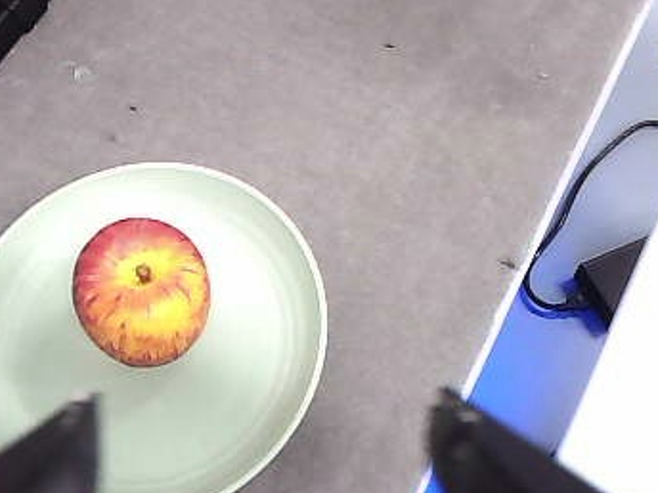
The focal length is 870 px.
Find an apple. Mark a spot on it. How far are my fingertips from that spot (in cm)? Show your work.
Where the fingertips would meet: at (266, 419), depth ~ 13.3 cm
Apple: at (142, 289), depth ~ 40.8 cm
Ahead = object depth - fingertip depth = 40.8 - 13.3 = 27.5 cm
Right of the fingertips ~ -5.8 cm
Down from the fingertips ~ -0.6 cm
Straight-line distance = sqrt(ahead**2 + right**2 + down**2) = sqrt(27.5**2 + (-5.8)**2 + (-0.6)**2) = 28.1 cm
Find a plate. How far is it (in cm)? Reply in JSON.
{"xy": [253, 339], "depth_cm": 47.2}
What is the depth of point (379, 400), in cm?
45.2
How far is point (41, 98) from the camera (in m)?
0.559
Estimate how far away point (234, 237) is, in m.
0.497
